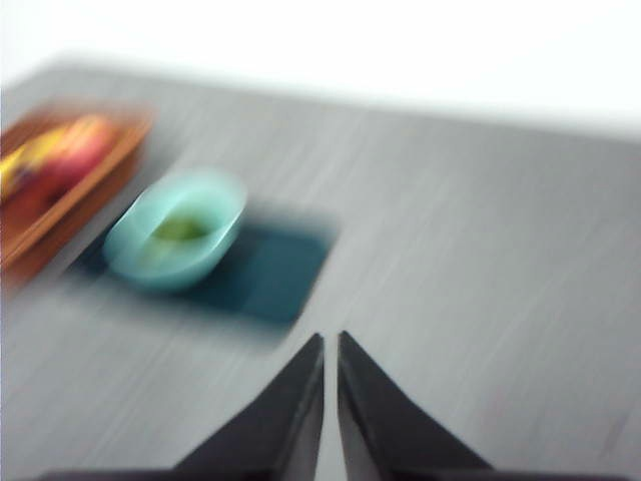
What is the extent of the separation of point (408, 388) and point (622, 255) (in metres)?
0.313

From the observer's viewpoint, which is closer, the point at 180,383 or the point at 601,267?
the point at 180,383

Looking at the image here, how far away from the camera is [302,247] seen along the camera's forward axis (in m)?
0.528

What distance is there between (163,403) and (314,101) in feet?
1.874

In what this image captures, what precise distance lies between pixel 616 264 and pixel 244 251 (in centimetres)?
42.0

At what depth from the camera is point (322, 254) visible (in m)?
0.520

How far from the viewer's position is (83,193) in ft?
1.699

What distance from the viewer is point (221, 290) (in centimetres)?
48.1

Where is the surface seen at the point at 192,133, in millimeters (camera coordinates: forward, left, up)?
(730, 219, 170)

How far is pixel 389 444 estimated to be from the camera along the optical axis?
0.234 ft

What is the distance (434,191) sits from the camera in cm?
61.4

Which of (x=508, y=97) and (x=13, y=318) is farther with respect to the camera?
(x=508, y=97)

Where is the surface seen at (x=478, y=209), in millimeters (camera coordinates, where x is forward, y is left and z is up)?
(583, -193, 38)

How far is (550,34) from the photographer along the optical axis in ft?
2.200

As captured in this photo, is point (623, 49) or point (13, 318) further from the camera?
point (623, 49)

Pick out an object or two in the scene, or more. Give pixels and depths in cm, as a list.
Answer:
- avocado (181,228): 46.5 cm

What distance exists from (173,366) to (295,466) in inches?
14.64

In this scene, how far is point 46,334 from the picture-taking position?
44.3 centimetres
